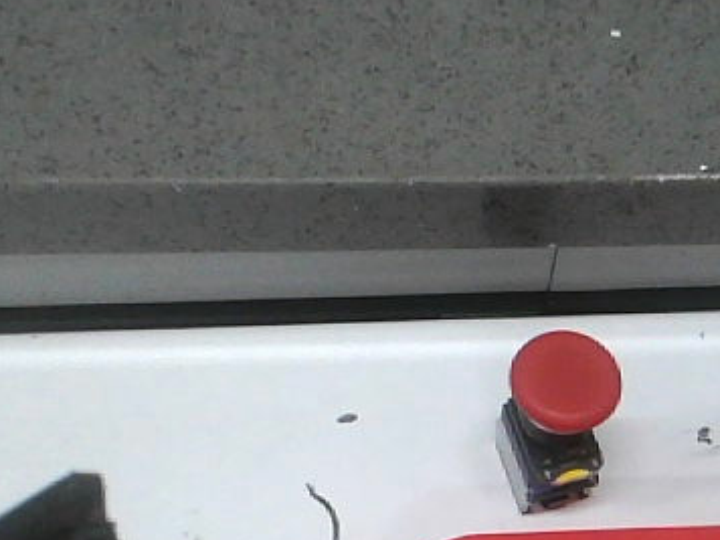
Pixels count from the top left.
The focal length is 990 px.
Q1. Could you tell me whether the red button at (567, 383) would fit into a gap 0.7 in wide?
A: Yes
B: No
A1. B

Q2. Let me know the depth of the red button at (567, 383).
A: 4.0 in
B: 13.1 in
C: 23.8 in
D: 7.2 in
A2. B

